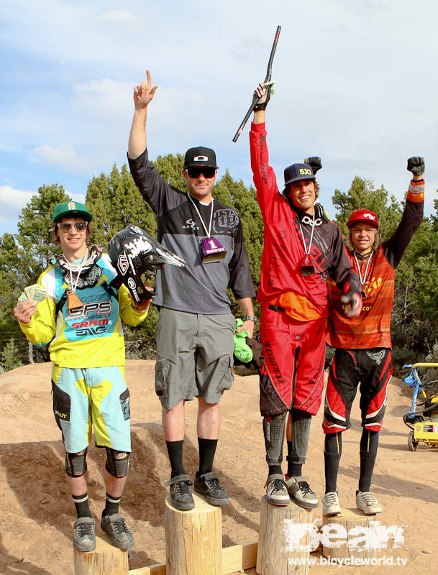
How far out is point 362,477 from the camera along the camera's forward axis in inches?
152

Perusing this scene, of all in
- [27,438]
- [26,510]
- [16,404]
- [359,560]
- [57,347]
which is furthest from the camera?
[16,404]

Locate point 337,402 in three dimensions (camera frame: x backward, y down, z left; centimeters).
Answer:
(-374, 87, -90)

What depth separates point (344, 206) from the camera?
20.7 metres

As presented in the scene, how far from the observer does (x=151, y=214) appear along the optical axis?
2091cm

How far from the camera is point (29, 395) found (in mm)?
10758

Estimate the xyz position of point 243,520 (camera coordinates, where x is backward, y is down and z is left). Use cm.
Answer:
(-460, 219, -23)

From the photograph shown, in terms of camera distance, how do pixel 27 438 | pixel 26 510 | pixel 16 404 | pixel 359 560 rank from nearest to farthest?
pixel 359 560
pixel 26 510
pixel 27 438
pixel 16 404

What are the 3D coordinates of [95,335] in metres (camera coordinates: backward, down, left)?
(-3.08, 0.30, 0.78)

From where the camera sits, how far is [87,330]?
307 cm

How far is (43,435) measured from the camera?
6832mm

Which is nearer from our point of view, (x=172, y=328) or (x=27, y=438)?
(x=172, y=328)

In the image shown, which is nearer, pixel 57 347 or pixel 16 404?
pixel 57 347

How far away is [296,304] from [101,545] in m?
1.96

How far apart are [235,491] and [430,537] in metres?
1.95

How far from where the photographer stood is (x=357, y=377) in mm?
3773

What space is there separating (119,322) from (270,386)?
3.62 ft

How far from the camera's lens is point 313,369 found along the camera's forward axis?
135 inches

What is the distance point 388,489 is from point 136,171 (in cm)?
474

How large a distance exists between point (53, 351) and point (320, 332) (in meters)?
1.80

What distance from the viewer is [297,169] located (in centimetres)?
349

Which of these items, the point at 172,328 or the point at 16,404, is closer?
the point at 172,328

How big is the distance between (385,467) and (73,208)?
5.78 m
